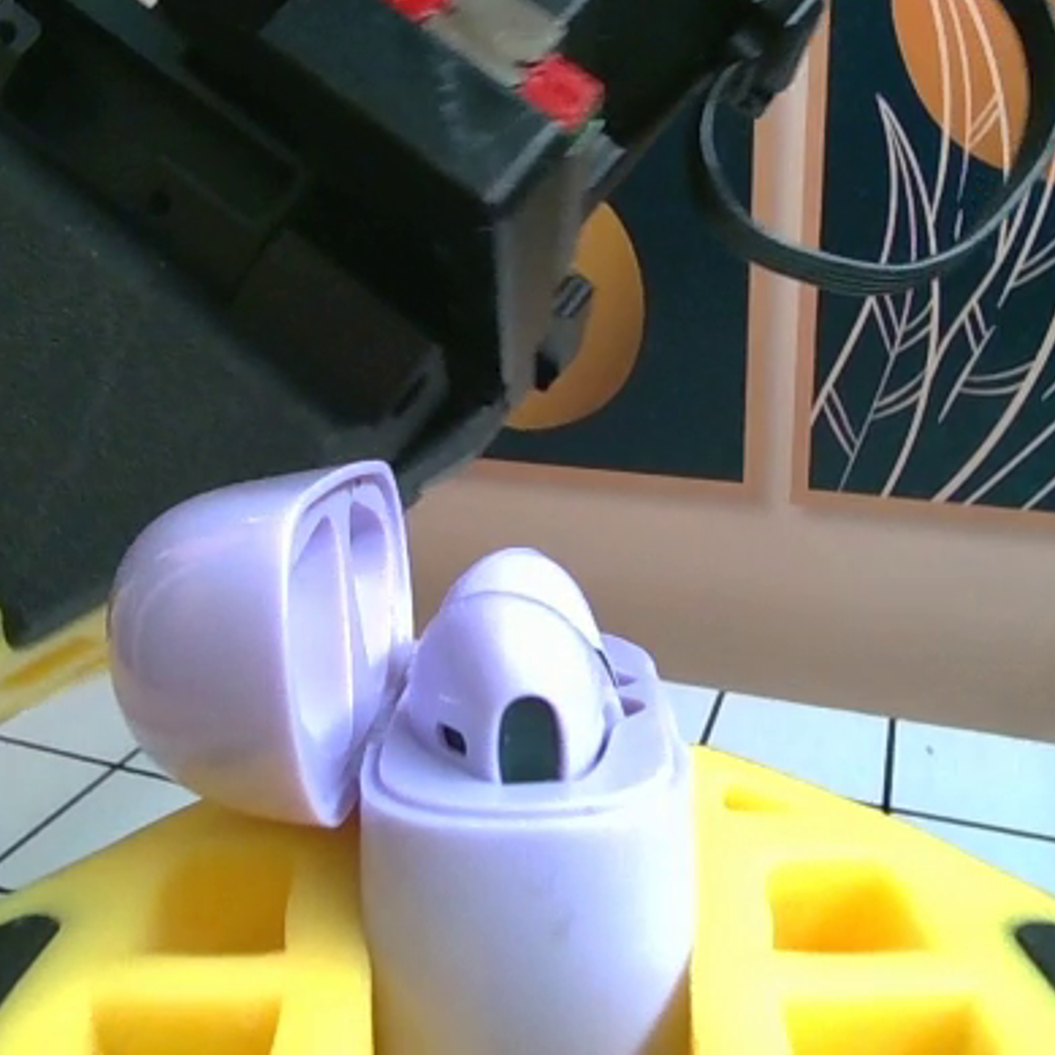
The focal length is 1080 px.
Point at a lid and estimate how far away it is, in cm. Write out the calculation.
Pixel: (264, 595)
Endpoints: (253, 485), (272, 818)
Apparent size = √((272 - 253)² + (818 - 485)²) = 334 px
Real size ≈ 2.1 cm
Depth = focal length × real size / apparent size = 1080 × 2.1 / 334 = 6.8 cm
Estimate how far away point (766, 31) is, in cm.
13.0
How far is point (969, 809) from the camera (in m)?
0.543
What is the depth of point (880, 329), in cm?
65.5
